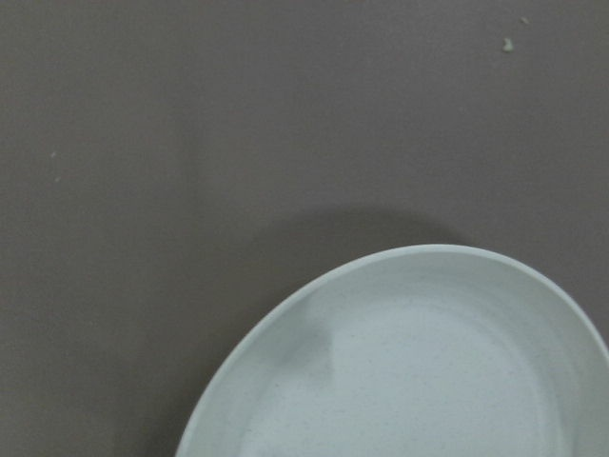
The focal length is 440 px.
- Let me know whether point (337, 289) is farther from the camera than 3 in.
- Yes
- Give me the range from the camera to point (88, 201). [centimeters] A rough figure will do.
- It's about 16 cm away.
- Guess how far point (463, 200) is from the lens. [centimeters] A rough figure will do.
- Looks like 19 cm.
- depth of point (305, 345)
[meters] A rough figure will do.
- It's 0.17 m away.
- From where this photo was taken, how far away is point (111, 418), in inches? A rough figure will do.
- The depth is 6 in.
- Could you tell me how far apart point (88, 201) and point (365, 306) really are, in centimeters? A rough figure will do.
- Roughly 11 cm in a straight line.
